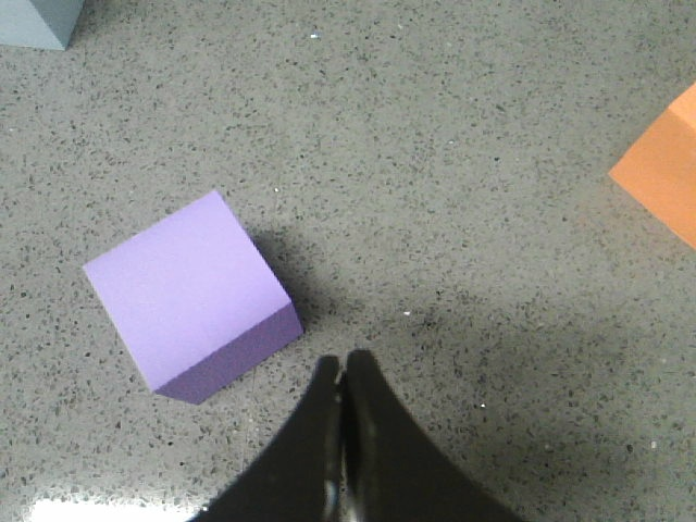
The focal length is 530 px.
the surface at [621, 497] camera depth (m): 0.237
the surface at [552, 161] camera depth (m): 0.295
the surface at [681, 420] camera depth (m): 0.248
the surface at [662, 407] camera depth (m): 0.250
